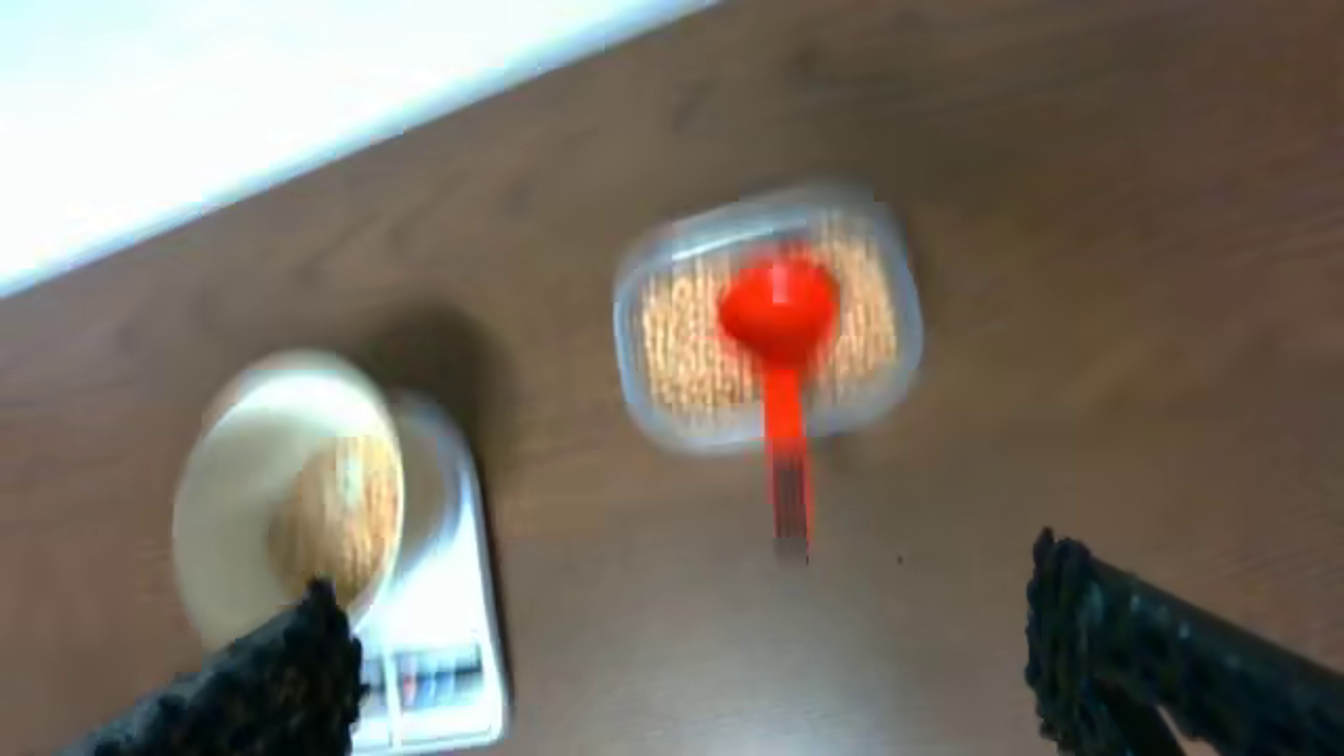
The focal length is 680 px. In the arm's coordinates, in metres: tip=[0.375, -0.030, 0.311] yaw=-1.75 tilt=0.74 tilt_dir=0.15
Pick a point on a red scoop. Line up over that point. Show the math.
Red scoop: pixel (780, 347)
Going straight down, the gripper lands at: (824, 572)
Error right in the picture ~ -0.015 m
Error up in the picture ~ 0.120 m
Picture right, in the arm's axes = (cos(yaw), sin(yaw)) = (cos(-1.75), sin(-1.75)) = (-0.178, -0.984)
Picture up, in the arm's axes = (-sin(yaw), cos(yaw)) = (0.984, -0.178)
Move = error right * picture right + error up * picture up = -0.015 * (-0.178, -0.984) + 0.120 * (0.984, -0.178) = (0.121, -0.007) m
Goal = tip + move = (0.375, -0.030) + (0.121, -0.007) = (0.496, -0.037) m
Length of the move = sqrt(0.121**2 + (-0.007)**2) = 0.121 m
Already lined up (within 0.02 m)? 0.121 >= 0.02, so no
